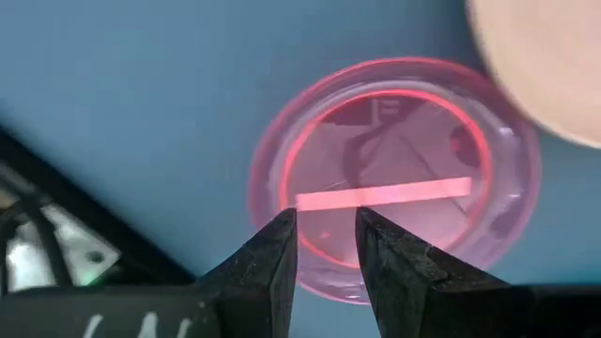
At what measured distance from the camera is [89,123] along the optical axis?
16.4 cm

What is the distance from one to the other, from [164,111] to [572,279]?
0.944 feet

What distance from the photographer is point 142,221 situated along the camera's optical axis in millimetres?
192

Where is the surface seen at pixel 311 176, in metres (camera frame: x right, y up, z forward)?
(0.005, -0.002, 0.175)

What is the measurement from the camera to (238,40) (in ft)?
0.473

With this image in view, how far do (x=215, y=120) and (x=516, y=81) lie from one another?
0.144 m

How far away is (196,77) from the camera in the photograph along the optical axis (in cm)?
15.2

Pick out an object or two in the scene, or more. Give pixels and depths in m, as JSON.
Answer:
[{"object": "pink stick", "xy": [384, 195], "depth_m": 0.180}]

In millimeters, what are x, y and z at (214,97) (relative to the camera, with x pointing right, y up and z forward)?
(-46, 39, 157)

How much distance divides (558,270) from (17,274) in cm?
34.7

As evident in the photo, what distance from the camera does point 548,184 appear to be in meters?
0.177

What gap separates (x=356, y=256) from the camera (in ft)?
0.650

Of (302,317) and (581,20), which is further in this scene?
(302,317)

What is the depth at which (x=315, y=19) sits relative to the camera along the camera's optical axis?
13.9cm

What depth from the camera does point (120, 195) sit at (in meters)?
0.185

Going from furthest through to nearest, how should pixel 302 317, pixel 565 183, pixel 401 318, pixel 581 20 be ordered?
pixel 302 317 > pixel 565 183 > pixel 581 20 > pixel 401 318

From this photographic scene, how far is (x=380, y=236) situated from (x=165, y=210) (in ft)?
0.498

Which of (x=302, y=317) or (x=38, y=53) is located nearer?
(x=38, y=53)
